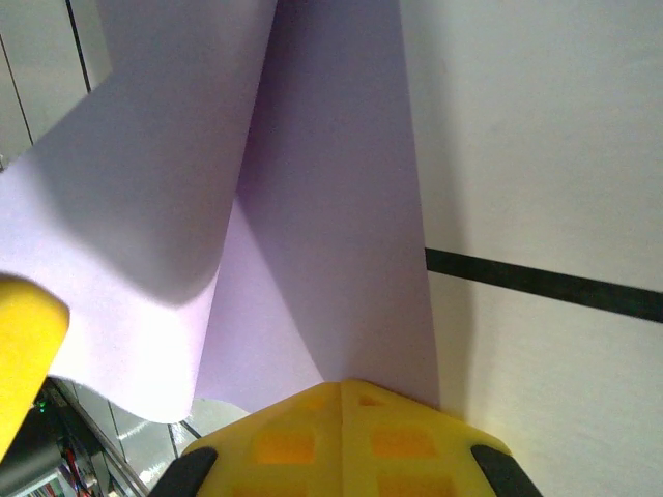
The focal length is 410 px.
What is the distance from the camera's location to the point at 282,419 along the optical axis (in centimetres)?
7.3

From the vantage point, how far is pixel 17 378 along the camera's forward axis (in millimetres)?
74

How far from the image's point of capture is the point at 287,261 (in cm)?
9.6

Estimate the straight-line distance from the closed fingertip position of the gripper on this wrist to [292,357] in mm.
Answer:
19

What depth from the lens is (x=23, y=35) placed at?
0.175m

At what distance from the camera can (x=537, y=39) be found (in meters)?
0.049

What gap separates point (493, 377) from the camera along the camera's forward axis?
0.067m

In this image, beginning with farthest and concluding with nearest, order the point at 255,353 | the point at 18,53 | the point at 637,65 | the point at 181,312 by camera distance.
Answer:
the point at 18,53
the point at 255,353
the point at 181,312
the point at 637,65

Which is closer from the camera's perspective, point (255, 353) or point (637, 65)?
point (637, 65)

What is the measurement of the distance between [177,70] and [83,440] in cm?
39.9

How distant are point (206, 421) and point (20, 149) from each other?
0.198m

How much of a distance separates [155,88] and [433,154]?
45 millimetres

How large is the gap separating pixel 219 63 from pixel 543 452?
8.1 centimetres

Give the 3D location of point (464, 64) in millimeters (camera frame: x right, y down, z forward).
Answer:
(18, -26, 56)

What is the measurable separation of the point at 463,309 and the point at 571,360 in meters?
0.017

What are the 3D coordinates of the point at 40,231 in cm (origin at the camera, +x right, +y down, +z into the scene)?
(-5.2, -0.4, 7.2)

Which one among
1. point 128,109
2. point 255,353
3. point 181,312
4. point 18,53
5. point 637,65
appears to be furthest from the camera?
point 18,53

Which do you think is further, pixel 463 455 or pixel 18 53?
pixel 18 53

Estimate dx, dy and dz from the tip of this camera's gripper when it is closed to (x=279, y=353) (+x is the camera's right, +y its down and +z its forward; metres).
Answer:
(-0.016, -0.007, 0.017)

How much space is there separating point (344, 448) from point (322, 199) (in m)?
0.045

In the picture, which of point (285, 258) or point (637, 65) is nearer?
point (637, 65)

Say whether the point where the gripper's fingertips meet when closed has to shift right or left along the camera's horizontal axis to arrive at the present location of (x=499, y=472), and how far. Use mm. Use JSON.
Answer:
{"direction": "right", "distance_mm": 21}

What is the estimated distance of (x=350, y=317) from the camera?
0.283 feet

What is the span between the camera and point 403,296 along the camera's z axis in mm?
75

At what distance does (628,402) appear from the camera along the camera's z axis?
0.054m

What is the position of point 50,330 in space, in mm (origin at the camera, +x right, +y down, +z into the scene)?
(-54, 15, 78)

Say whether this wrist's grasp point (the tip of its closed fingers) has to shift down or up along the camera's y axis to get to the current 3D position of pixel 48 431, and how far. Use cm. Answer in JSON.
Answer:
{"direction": "down", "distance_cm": 13.3}
